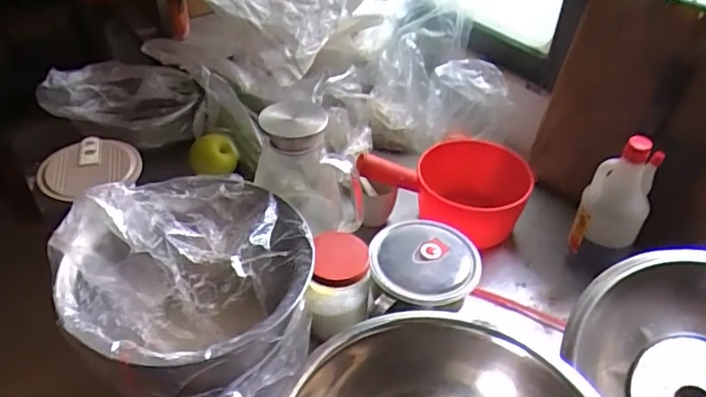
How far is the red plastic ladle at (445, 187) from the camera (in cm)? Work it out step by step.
Endpoints: (358, 156), (509, 235)
Physical size ≈ 27.7 cm
Size in the image = √((509 − 358)² + (235 − 156)²) = 170 px
Focal length ≈ 550 px
Depth = focal length × physical size ÷ size in the image = 550 × 27.7 ÷ 170 = 89.6 cm
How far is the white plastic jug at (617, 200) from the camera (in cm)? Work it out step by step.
Endpoints: (639, 134), (602, 247)
Physical size ≈ 16.7 cm
Size in the image = √((639 − 602)² + (247 − 134)²) = 119 px
Depth = focal length × physical size ÷ size in the image = 550 × 16.7 ÷ 119 = 77.2 cm
